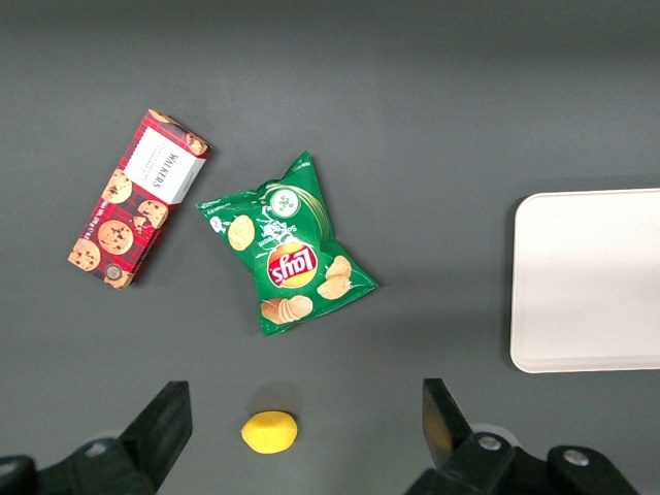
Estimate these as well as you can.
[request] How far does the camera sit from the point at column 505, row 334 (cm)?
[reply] 56.7 cm
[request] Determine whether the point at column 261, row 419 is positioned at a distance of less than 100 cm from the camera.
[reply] Yes
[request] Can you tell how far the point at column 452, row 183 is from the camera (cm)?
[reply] 52.6 cm
